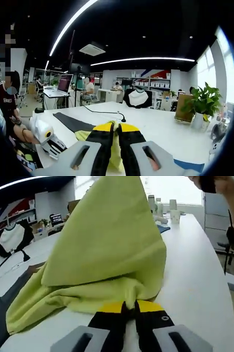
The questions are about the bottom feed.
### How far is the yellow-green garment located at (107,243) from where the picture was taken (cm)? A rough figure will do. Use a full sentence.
The yellow-green garment located at (107,243) is at a depth of 13 centimetres.

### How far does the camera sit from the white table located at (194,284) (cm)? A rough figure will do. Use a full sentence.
From the viewpoint of this photo, the white table located at (194,284) is 13 centimetres away.

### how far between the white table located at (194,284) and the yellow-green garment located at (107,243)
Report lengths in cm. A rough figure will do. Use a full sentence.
The segment joining the white table located at (194,284) and the yellow-green garment located at (107,243) has a length of 14 centimetres.

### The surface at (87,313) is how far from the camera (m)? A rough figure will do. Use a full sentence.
The range from the camera to the surface at (87,313) is 0.12 metres.

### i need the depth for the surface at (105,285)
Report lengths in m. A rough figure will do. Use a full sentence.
Looking through the camera, the surface at (105,285) is about 0.13 metres away.

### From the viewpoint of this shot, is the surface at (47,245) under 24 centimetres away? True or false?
false

